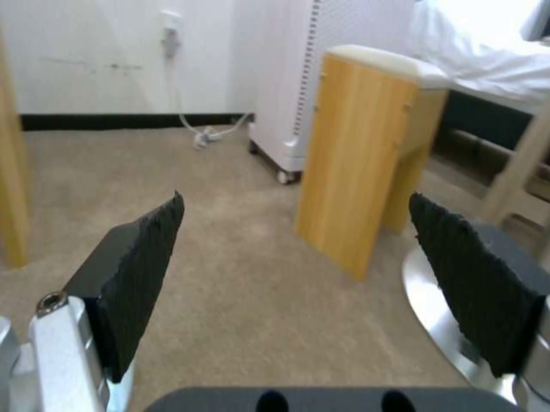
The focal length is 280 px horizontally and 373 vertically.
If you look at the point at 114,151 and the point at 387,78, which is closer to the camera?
the point at 387,78

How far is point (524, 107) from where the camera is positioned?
1433 mm

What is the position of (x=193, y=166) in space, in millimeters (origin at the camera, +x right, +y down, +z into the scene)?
(-314, -111, 1044)

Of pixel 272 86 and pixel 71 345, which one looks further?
pixel 272 86

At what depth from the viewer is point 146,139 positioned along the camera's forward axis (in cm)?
113.7

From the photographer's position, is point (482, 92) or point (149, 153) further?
point (482, 92)

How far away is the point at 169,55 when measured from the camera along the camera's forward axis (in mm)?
1194

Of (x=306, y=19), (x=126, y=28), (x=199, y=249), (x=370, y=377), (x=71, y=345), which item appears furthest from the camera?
(x=126, y=28)

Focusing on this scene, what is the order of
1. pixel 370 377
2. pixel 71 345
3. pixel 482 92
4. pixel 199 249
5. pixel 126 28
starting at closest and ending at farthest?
pixel 71 345 < pixel 370 377 < pixel 199 249 < pixel 126 28 < pixel 482 92

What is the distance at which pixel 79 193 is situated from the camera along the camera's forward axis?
78.0 centimetres

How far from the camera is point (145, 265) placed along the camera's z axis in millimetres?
89

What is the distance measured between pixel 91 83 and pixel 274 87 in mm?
715

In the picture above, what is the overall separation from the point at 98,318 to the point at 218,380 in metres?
0.469

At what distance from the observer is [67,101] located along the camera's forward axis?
3.455 ft

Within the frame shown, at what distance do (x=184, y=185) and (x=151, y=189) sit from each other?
4.10 inches

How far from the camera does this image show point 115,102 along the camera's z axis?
1.140 m

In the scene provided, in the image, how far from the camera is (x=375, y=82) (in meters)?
0.613

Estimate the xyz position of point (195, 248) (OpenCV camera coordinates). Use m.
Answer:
(-0.209, 0.083, 0.714)

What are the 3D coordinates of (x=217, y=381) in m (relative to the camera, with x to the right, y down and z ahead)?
(-0.104, 0.231, 0.484)

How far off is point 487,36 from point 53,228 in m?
2.043

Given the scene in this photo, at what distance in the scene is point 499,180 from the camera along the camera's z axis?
105.5 centimetres

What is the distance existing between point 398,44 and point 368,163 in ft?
2.068

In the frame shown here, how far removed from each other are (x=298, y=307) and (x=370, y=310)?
7.19 inches
